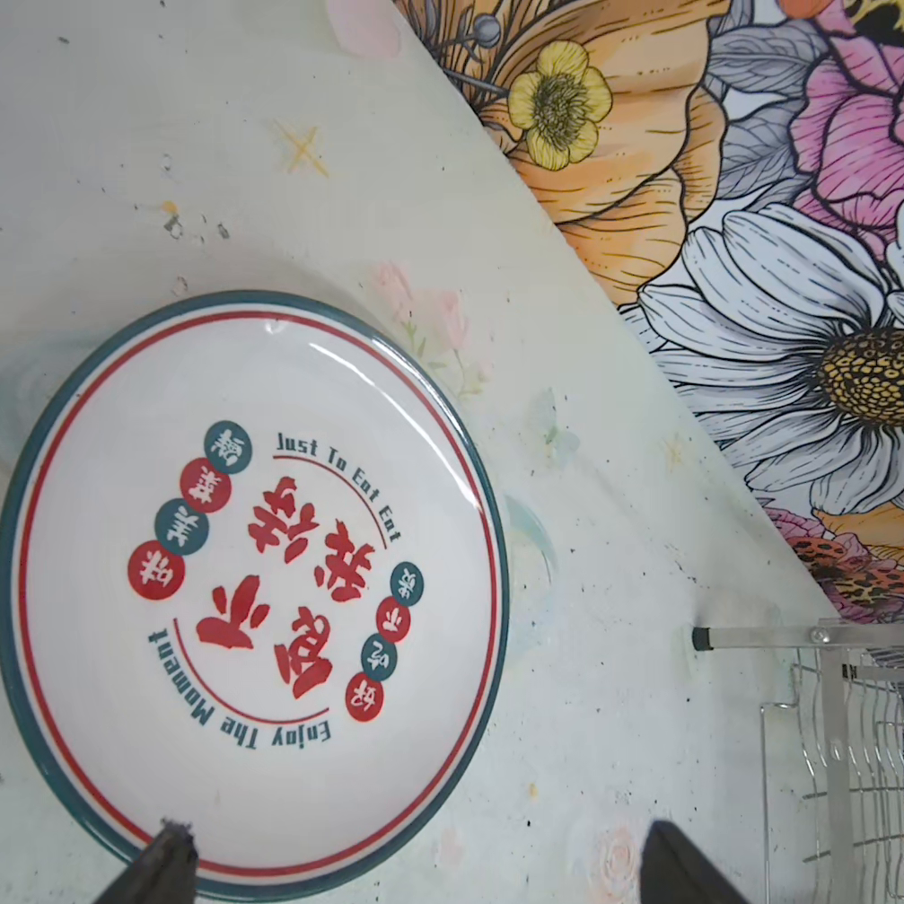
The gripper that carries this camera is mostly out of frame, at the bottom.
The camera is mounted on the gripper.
For alignment with the red-character plate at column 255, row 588, the direction of travel is left.
In the left-right direction, the dish rack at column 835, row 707 is displaced from the claw by 10.2 inches right.
The dish rack lies at roughly 14.7 inches from the camera.
